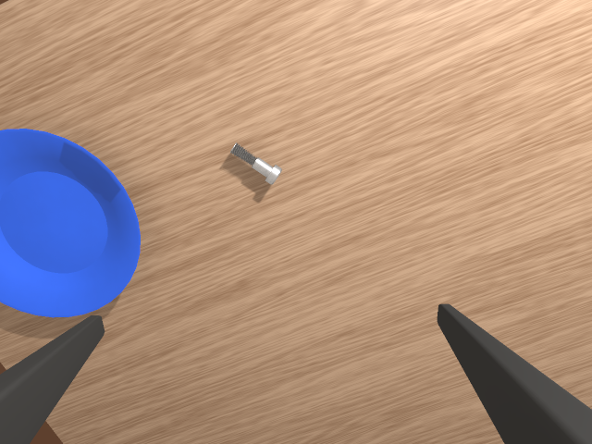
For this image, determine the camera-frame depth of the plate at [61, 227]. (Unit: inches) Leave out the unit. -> 14.1
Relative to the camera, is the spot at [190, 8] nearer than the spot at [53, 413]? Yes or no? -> Yes
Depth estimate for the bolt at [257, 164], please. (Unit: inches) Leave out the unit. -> 13.1
